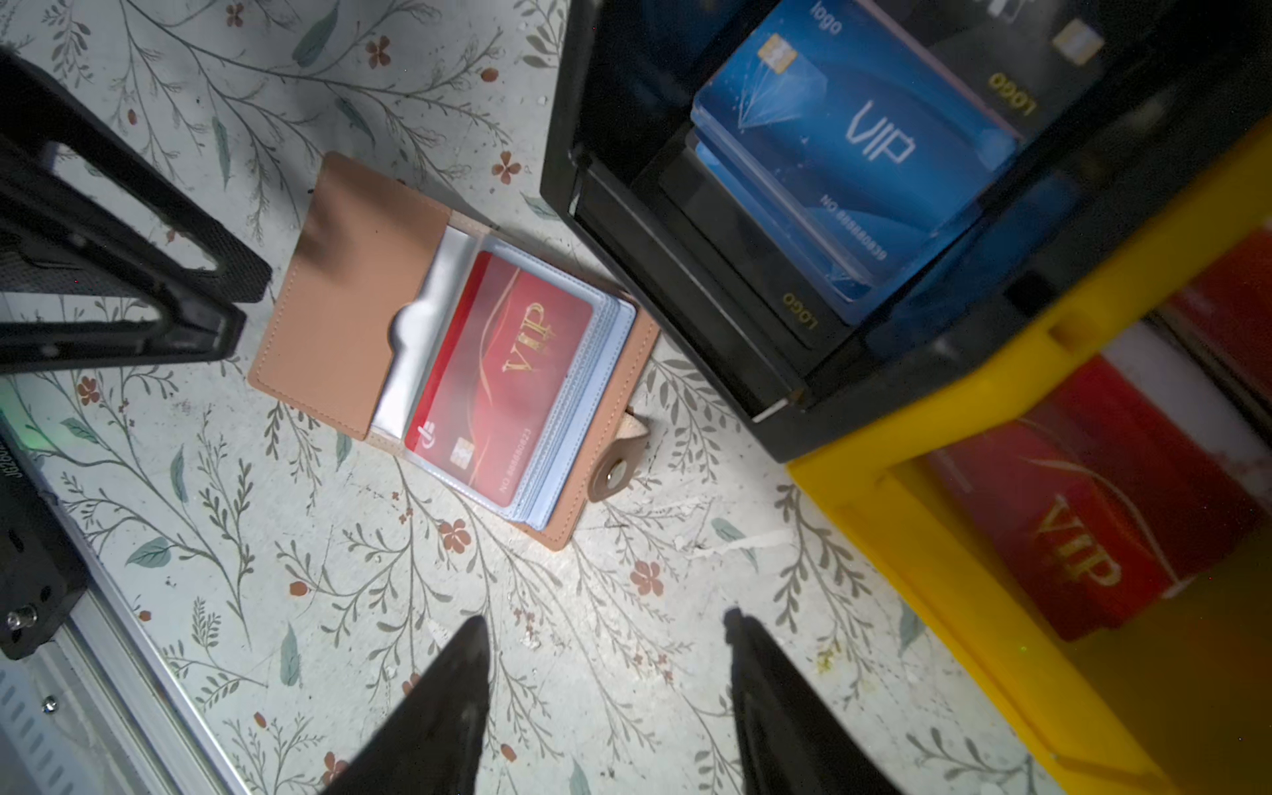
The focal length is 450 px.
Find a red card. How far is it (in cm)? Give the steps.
Pixel: (510, 346)
Edges: (453, 475), (539, 278)
Span in the image = √((539 - 453)² + (475 - 278)²) = 215 px
True span ≈ 8.5 cm
Depth = focal length × true span / span in the image = 450 × 8.5 / 215 = 17.8 cm
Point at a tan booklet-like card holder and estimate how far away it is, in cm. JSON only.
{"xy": [373, 230], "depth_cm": 19.3}
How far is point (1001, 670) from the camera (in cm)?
12.4
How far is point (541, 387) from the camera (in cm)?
18.3
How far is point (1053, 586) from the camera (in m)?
0.144
